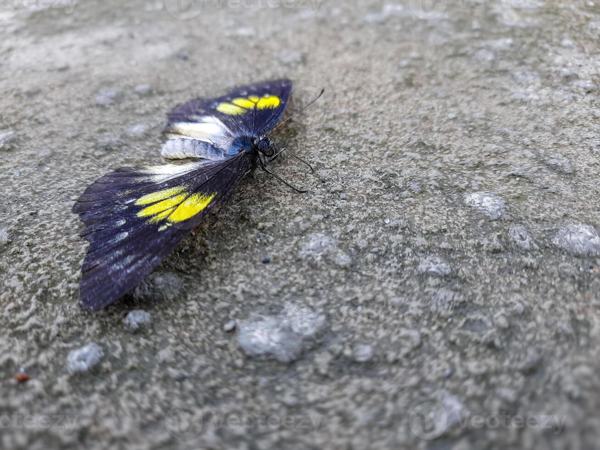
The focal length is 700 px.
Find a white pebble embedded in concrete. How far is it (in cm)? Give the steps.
Pixel: (269, 338)
Edge pixels: (239, 331), (301, 346)
Span in pixels = √((301 − 239)² + (346 − 331)²) = 64 px
Actual span ≈ 1.1 cm
Depth = focal length × actual span / span in pixels = 700 × 1.1 / 64 = 12.0 cm
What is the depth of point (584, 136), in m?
0.151
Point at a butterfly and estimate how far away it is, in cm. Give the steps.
Pixel: (174, 189)
Edge pixels: (80, 281), (285, 79)
Span in pixels = √((285 − 80)² + (281 − 79)²) = 288 px
Actual span ≈ 5.8 cm
Depth = focal length × actual span / span in pixels = 700 × 5.8 / 288 = 14.1 cm
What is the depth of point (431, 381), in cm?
11.3
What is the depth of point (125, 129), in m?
0.170
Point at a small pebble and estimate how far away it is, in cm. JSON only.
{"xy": [486, 203], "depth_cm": 13.9}
